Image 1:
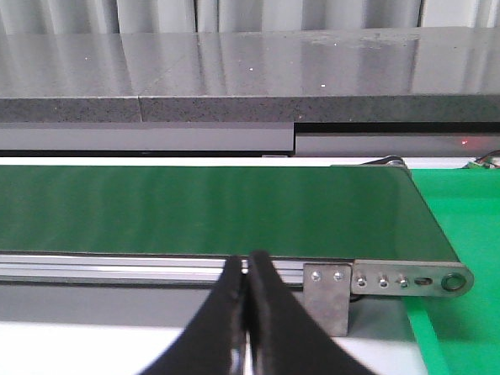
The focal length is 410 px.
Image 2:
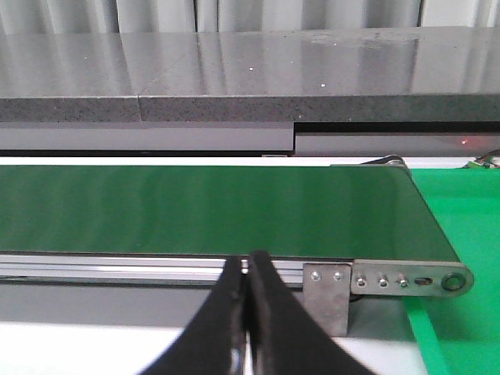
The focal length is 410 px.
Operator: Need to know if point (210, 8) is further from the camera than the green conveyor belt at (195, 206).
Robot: Yes
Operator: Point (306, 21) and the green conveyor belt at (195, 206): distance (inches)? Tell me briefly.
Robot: Around 36.4 inches, point to point.
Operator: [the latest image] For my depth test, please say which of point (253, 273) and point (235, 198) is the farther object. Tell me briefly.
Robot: I'd go with point (235, 198).
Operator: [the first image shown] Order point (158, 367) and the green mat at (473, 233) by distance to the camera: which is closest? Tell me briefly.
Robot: It's point (158, 367).
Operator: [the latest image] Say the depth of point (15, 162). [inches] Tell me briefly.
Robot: Roughly 24.6 inches.
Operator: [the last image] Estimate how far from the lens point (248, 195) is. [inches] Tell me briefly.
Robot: Roughly 14.9 inches.
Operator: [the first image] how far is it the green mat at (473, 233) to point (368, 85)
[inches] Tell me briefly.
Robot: Just about 10.2 inches.
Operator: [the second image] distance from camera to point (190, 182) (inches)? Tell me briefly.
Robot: Roughly 15.9 inches.
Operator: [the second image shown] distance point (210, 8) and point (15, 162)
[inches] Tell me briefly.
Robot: It's about 28.0 inches.
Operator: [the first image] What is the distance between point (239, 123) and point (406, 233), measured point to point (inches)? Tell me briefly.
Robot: That's roughly 13.1 inches.
